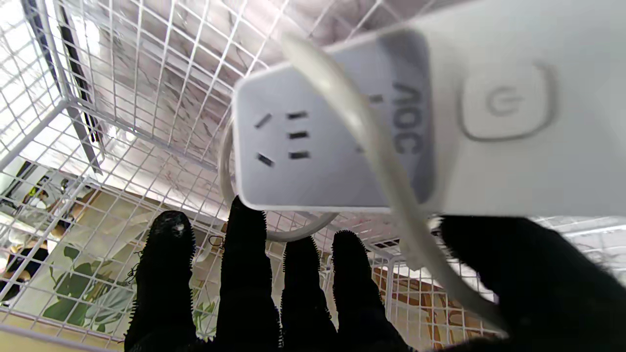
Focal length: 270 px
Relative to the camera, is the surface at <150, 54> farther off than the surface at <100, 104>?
Nope.
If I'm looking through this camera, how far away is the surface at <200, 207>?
15.5 inches.
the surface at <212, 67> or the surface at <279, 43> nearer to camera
The surface at <279, 43>.
